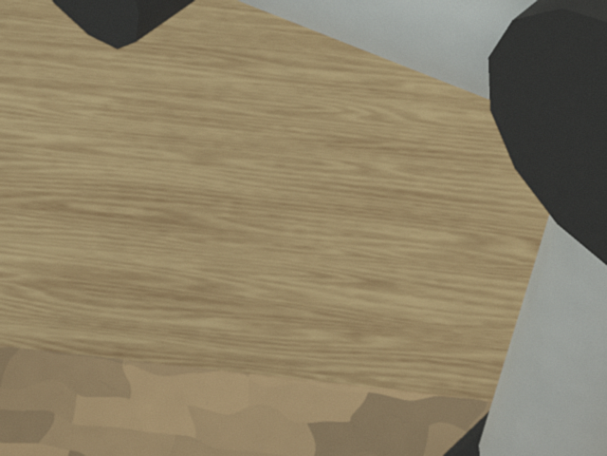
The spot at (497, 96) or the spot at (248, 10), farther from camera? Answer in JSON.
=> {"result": "spot at (248, 10)"}
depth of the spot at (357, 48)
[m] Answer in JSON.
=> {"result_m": 1.80}
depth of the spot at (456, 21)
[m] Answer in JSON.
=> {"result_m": 0.36}
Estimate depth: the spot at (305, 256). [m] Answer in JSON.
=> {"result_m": 1.63}
